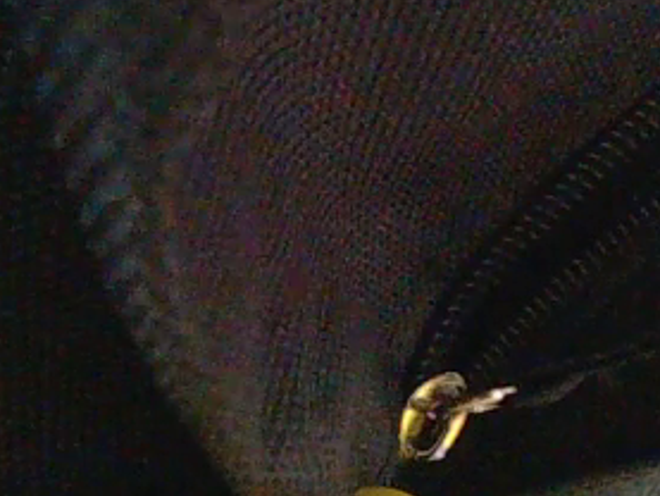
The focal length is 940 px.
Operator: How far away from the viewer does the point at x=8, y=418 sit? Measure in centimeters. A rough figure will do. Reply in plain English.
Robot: The z-distance from the camera to the point at x=8, y=418 is 6cm.
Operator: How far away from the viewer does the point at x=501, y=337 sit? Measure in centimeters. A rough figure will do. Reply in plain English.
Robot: The z-distance from the camera to the point at x=501, y=337 is 9cm.
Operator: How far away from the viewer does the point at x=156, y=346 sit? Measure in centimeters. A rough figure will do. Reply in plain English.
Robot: The z-distance from the camera to the point at x=156, y=346 is 6cm.
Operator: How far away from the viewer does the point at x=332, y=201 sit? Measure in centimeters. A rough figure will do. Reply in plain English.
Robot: The z-distance from the camera to the point at x=332, y=201 is 7cm.
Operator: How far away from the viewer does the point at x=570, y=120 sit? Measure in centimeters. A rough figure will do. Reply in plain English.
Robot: The z-distance from the camera to the point at x=570, y=120 is 9cm.
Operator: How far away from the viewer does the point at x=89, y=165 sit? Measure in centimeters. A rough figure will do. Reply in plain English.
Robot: The z-distance from the camera to the point at x=89, y=165 is 5cm.
